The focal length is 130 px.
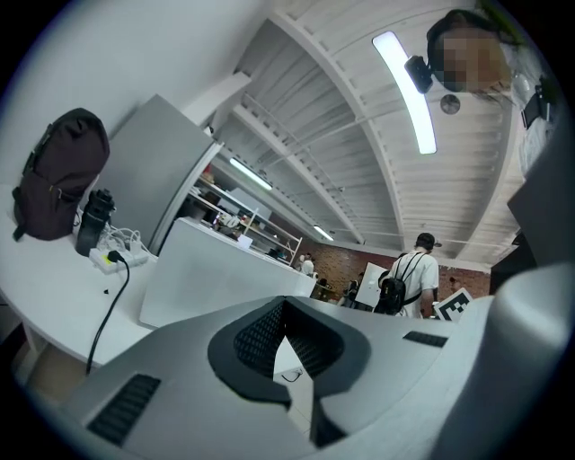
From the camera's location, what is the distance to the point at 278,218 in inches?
185.28

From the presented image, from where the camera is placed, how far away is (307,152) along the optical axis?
2.262m

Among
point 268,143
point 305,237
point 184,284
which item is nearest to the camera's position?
point 184,284

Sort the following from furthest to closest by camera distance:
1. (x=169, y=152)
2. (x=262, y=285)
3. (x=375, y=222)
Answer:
(x=375, y=222) > (x=169, y=152) > (x=262, y=285)

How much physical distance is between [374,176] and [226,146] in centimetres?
348.7

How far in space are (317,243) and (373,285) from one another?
9.489ft

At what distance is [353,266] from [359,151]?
3752 mm

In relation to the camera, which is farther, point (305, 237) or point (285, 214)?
point (305, 237)

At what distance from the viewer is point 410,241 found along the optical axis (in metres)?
3.330

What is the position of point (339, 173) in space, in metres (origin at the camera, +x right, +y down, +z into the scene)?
(1.052, -1.087, 2.509)

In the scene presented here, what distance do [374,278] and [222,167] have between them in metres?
4.770

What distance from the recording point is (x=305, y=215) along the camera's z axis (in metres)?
4.675

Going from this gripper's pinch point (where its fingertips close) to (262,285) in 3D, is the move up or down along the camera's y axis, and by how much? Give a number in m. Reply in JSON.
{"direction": "down", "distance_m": 0.093}

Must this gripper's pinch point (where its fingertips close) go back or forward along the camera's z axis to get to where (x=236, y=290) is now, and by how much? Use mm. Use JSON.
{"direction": "forward", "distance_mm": 182}

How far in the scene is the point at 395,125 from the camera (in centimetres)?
115.6

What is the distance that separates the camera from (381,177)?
2.052 m

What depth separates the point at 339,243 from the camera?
4.874 metres

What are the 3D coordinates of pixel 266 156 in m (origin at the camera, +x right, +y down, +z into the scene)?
(-0.466, -1.662, 2.927)

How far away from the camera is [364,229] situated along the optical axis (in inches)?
165.67

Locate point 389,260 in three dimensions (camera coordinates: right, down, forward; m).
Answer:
(3.383, 1.083, 3.778)

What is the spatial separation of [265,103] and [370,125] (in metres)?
1.547

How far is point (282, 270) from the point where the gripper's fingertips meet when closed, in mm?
261

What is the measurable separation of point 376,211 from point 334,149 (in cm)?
196.9

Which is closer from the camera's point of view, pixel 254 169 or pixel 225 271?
pixel 225 271

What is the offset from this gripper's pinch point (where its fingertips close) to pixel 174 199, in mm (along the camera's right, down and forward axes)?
(-640, -219, 524)

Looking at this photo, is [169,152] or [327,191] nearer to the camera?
[169,152]

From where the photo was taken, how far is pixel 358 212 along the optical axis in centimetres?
343.9
